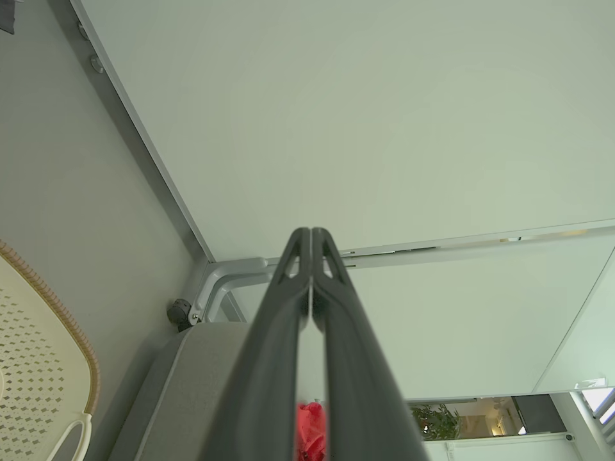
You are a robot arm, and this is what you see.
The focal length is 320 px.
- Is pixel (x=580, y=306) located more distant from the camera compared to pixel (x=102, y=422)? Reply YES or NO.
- YES
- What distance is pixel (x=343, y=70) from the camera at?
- 591 mm
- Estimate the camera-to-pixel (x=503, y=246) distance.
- 855 mm
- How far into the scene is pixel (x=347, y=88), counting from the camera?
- 612 mm
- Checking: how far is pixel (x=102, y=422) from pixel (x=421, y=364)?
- 1122 mm
